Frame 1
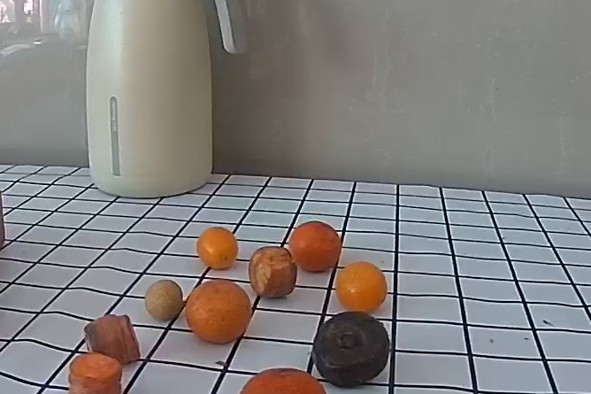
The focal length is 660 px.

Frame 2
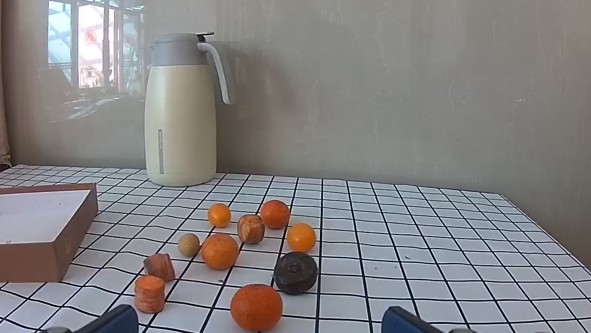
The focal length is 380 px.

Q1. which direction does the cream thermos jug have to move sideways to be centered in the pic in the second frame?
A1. right

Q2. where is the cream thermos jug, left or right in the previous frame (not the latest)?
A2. left

